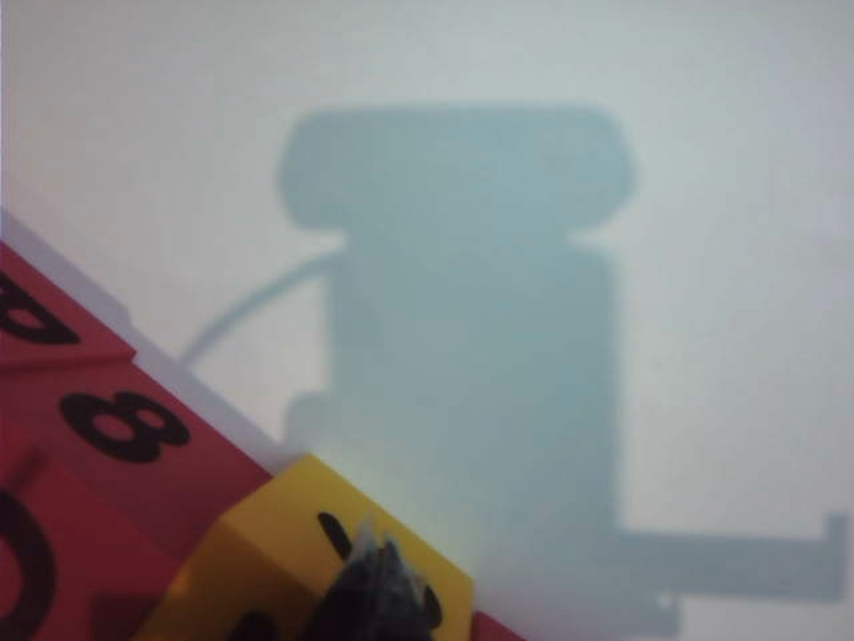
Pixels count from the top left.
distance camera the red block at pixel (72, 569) 9 centimetres
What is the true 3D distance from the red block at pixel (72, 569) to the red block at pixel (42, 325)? 6 centimetres
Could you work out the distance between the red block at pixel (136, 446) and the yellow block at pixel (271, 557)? 4 centimetres
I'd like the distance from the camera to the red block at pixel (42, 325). 13 centimetres
